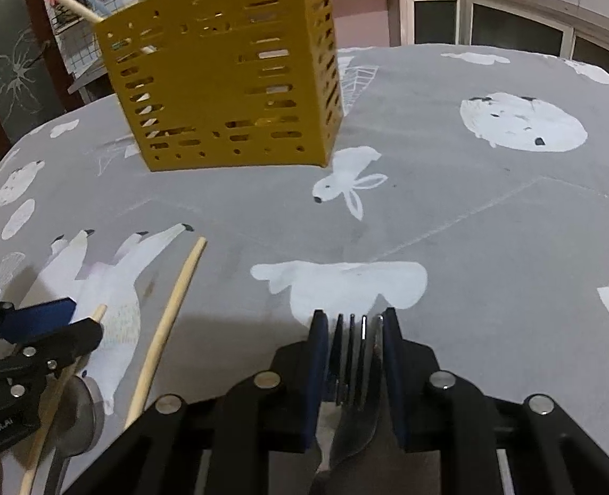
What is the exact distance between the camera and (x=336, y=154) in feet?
0.675

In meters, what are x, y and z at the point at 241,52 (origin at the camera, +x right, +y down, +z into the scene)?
(-0.038, -0.107, 0.158)

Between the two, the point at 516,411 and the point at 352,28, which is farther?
the point at 352,28

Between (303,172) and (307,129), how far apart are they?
0.089 feet

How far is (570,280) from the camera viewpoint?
116 mm

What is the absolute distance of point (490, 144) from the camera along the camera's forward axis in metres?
0.188

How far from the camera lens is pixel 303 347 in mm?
97

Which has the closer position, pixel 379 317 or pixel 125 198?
pixel 379 317

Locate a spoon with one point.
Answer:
[77,416]

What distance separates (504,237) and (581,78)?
312mm

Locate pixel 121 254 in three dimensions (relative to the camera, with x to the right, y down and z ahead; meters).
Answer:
(-0.117, 0.006, 0.186)

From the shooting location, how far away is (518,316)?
0.375ft

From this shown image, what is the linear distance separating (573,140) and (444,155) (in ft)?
0.383

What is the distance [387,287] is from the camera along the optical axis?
0.454ft

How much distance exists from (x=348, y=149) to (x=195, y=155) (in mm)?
109

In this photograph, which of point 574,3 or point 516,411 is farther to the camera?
point 574,3

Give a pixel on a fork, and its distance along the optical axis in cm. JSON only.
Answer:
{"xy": [354, 395], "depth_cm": 11.1}

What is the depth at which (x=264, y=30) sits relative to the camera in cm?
14.5

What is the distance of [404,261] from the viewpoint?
14.5 centimetres
